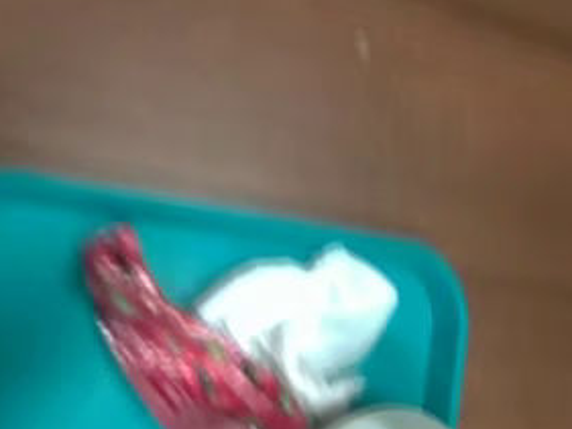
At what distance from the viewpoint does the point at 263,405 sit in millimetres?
321

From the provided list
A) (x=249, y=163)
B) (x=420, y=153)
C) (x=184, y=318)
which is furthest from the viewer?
(x=420, y=153)

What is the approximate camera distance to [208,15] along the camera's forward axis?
0.36m

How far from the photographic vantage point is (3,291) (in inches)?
12.21

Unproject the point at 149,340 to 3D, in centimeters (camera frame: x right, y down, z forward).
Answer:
(-6.6, 6.1, 31.5)

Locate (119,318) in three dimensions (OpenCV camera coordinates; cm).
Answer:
(-8.0, 5.0, 31.5)

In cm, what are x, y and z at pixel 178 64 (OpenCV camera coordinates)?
(-5.6, -7.8, 35.4)

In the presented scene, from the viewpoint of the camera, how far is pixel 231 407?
317 mm

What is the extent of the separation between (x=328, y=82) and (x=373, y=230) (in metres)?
0.09

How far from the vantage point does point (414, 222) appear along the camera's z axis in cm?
40.3

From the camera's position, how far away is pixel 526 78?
0.44 meters

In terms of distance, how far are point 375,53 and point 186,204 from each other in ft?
0.50

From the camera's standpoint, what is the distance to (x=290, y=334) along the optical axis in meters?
0.34

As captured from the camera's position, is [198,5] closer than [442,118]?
Yes

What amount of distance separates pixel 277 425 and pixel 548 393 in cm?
21.6

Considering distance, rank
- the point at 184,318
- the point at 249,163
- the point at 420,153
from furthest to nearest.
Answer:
the point at 420,153 > the point at 249,163 > the point at 184,318

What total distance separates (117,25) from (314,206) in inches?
5.55

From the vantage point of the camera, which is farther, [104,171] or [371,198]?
[371,198]

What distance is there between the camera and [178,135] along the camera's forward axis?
0.35 m

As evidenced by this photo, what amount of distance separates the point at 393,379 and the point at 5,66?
10.51 inches

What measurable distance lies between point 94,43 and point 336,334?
198 millimetres

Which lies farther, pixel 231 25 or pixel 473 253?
pixel 473 253

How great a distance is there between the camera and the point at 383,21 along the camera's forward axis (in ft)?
1.32
